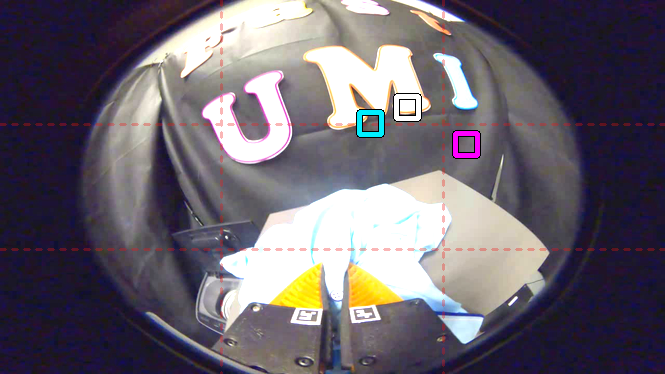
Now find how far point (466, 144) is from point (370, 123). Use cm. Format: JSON {"value_cm": 42.0}
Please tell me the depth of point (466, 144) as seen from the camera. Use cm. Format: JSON {"value_cm": 50.6}
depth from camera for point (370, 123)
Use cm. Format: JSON {"value_cm": 45.2}
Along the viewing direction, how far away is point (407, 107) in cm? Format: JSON {"value_cm": 42.6}
